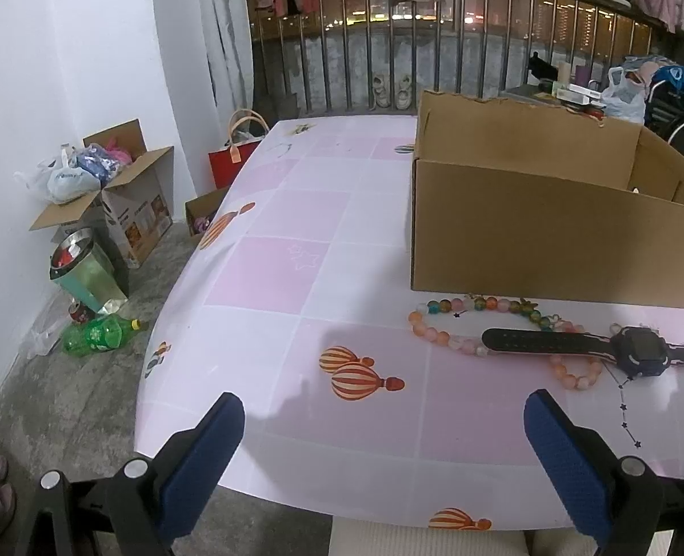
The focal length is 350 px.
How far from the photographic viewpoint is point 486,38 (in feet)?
5.75

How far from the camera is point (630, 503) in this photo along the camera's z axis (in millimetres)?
41

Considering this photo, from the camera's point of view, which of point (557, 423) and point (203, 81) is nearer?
point (557, 423)

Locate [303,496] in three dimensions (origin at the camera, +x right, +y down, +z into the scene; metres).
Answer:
(-0.026, 0.129, 0.180)

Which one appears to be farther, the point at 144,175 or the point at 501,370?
the point at 144,175

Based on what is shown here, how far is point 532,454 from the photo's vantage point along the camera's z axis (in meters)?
0.17

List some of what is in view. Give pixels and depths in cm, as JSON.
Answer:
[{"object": "dark wristwatch", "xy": [640, 347], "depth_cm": 18.9}, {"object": "open cardboard box", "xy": [555, 233], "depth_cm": 21.1}, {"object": "table", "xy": [292, 256], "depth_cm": 33.4}, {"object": "green bottle", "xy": [98, 330], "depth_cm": 85.4}]

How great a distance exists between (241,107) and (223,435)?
150.5 cm

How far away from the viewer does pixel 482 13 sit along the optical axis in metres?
1.64

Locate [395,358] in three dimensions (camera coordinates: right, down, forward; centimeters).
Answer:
(3.7, 5.5, 23.7)

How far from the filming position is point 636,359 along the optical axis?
18.3 cm

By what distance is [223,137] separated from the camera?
1.33 meters

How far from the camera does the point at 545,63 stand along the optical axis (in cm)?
128.3

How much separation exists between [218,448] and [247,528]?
631mm

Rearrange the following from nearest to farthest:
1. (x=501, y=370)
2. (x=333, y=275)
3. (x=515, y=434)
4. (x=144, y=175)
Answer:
(x=515, y=434)
(x=501, y=370)
(x=333, y=275)
(x=144, y=175)

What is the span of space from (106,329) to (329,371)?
0.94 metres

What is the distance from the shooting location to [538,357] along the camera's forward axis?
0.22 meters

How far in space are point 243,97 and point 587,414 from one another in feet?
5.01
